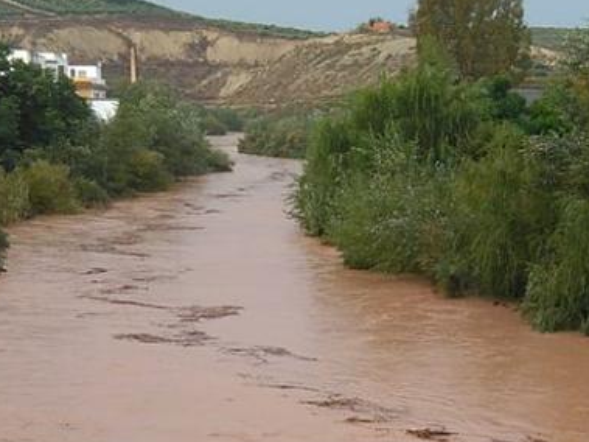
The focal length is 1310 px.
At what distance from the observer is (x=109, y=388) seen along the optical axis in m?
18.3

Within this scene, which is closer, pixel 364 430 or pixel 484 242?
pixel 364 430

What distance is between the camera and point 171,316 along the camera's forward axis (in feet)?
82.3

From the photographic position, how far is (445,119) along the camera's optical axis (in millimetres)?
36594

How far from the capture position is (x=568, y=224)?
23685 millimetres

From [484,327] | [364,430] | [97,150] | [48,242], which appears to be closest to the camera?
[364,430]

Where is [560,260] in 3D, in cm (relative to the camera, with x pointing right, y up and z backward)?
(490, -73, -2380)

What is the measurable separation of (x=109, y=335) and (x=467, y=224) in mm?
8370

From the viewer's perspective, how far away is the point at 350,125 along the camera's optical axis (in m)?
38.7

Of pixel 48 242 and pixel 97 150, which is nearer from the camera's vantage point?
pixel 48 242

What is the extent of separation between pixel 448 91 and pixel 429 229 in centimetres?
881

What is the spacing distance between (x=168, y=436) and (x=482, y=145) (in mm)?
21426

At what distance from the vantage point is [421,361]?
20795mm

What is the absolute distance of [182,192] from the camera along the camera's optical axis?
58.8m

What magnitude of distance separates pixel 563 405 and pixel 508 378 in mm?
1855

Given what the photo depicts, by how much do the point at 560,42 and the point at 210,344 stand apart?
10668 millimetres

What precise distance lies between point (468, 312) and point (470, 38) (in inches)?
1993

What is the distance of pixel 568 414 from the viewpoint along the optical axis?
17.2 m

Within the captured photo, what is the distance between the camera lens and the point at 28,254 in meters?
35.1

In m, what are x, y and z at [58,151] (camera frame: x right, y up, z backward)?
(-8.99, 2.59, -51.13)

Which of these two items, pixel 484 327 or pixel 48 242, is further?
pixel 48 242

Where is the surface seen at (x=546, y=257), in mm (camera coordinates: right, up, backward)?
(4835, -698, -24823)

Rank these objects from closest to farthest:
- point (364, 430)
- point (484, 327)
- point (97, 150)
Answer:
1. point (364, 430)
2. point (484, 327)
3. point (97, 150)
